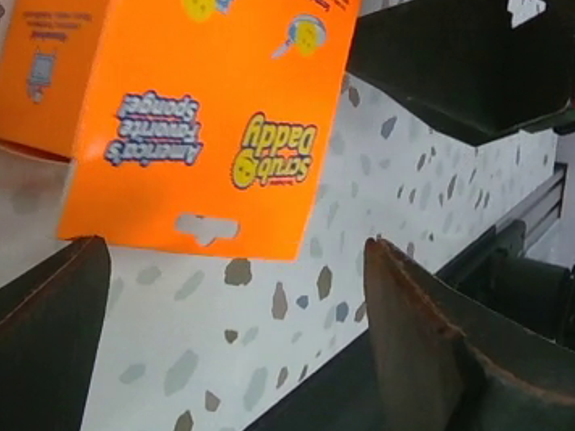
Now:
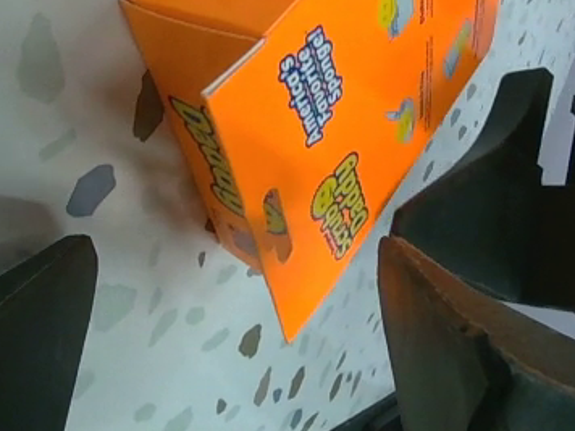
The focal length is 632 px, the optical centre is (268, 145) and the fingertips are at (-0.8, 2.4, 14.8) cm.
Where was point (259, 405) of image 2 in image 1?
[283, 318]
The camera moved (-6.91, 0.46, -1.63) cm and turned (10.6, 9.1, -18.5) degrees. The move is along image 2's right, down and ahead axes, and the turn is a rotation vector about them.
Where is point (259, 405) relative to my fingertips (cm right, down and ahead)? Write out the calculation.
Match in image 1: (283, 318)
Lens distortion: small
Without the rotation = (283, 318) rotated by (-10.6, -9.1, 18.5) degrees = (100, 433)
Parallax in x = 100 - 259 = -159 px
Pixels from centre = 100 - 268 = -168 px
Depth = (focal length * move right - pixels from centre * move ahead) / parallax = (632 * (-6.91) - (-168) * (-1.63)) / (-159) = (-4367.12 - 273.84) / (-159) = -4640.96 / (-159) = 29.2 cm
Right of the camera = (x - centre x) * depth / focal length = (259 - 268) * 29.2 / 632 = -0.4 cm
Down from the camera = (y - centre y) * depth / focal length = (405 - 145) * 29.2 / 632 = 12.0 cm
From the fingertips = (right, down, depth) - fingertips = (-0.4, 12.0, 29.2) - (-0.8, 2.4, 14.8) = (0.4, 9.6, 14.4) cm
Between the fingers? no
